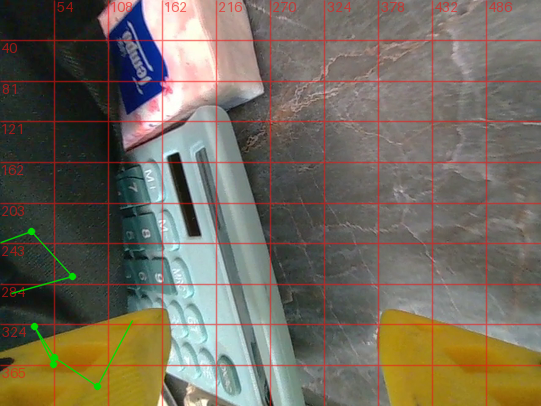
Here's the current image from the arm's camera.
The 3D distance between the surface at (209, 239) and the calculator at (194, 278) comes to 2.3 cm.
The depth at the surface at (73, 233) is 12.2 cm.
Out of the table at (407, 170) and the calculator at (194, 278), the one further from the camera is the calculator.
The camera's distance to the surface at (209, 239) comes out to 12.0 cm.
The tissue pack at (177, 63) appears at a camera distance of 11.0 cm.
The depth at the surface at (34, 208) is 11.1 cm.
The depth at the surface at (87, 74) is 11.4 cm.
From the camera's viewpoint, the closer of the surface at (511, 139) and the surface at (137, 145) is the surface at (511, 139).
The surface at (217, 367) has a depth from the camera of 13.6 cm.
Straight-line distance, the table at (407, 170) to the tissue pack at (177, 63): 8.4 cm.
